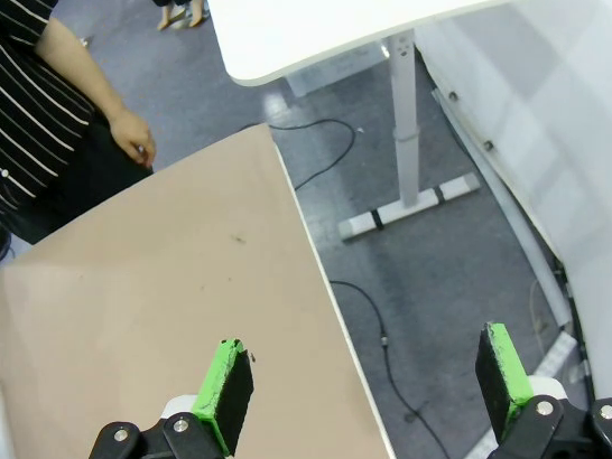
Of point [299, 138] and point [426, 399], which lies nearer to the camera? Answer: The closer one is point [426, 399].
Please tell me the depth of point [81, 242] as seen from the camera. (in cm) Answer: I'd estimate 53.5 cm.
Based on this photo, what's the distance between point [55, 417] and point [385, 368]? (in cm) Answer: Roughly 101.6 cm.
dist point [465, 326] to point [299, 138]? (in cm) Answer: It comes to 99.7 cm.
How far from the camera would you say point [74, 314] is? (in cm) Answer: Point [74, 314] sits about 48.4 cm away.
What is the depth value of point [385, 368]? (in cm) Answer: 123.5 cm.
Range to point [55, 417]? (in cm) Answer: It's roughly 42.6 cm from the lens.
Find the distance between point [465, 326] and the camera. (in cm) Answer: Depth: 121.4 cm.
